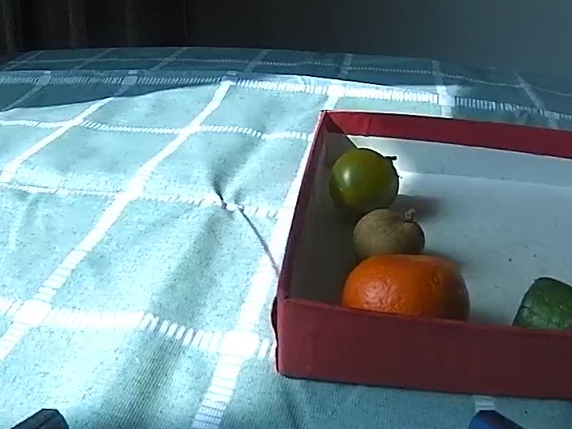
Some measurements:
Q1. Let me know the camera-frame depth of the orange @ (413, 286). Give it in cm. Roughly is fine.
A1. The depth is 19 cm.

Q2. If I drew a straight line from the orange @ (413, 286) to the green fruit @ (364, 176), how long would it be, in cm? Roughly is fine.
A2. Approximately 10 cm.

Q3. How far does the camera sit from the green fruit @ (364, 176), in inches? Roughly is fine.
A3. Roughly 11 in from the viewpoint.

